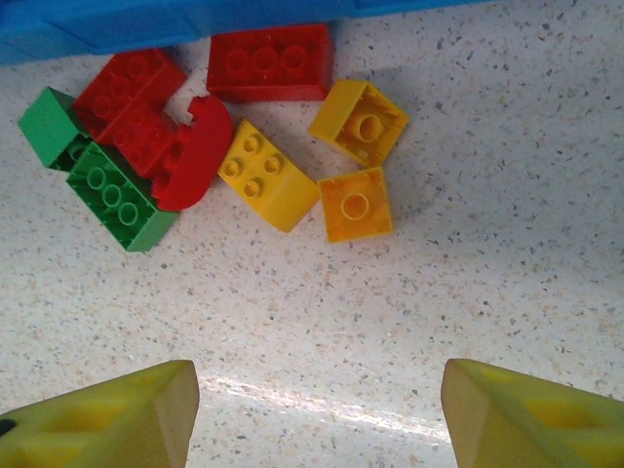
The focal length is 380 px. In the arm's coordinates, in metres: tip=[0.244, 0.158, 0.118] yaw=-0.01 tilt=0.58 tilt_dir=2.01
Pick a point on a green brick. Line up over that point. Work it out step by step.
Green brick: at (102, 179)
Going straight down, the gripper lands at: (375, 316)
Gap right in the picture ~ -0.161 m
Gap up in the picture ~ 0.078 m
Picture right, in the arm's axes = (cos(yaw), sin(yaw)) = (cos(-0.01), sin(-0.01)) = (1.000, -0.010)
Picture up, in the arm's axes = (-sin(yaw), cos(yaw)) = (0.010, 1.000)
Move = gap right * picture right + gap up * picture up = -0.161 * (1.000, -0.010) + 0.078 * (0.010, 1.000) = (-0.160, 0.080) m
New position = tip + move = (0.244, 0.158) + (-0.160, 0.080) = (0.084, 0.238) m
Distance to move = sqrt((-0.160)**2 + 0.080**2) = 0.179 m
Lined up before the move (within 0.02 m)? 0.179 >= 0.02, so no
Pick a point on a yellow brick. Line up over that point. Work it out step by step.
Yellow brick: at (267, 180)
Going straight down, the gripper lands at: (375, 316)
Gap right in the picture ~ -0.051 m
Gap up in the picture ~ 0.069 m
Picture right, in the arm's axes = (cos(yaw), sin(yaw)) = (cos(-0.01), sin(-0.01)) = (1.000, -0.010)
Picture up, in the arm's axes = (-sin(yaw), cos(yaw)) = (0.010, 1.000)
Move = gap right * picture right + gap up * picture up = -0.051 * (1.000, -0.010) + 0.069 * (0.010, 1.000) = (-0.050, 0.070) m
New position = tip + move = (0.244, 0.158) + (-0.050, 0.070) = (0.194, 0.228) m
Distance to move = sqrt((-0.050)**2 + 0.070**2) = 0.086 m
Lined up before the move (within 0.02 m)? 0.086 >= 0.02, so no
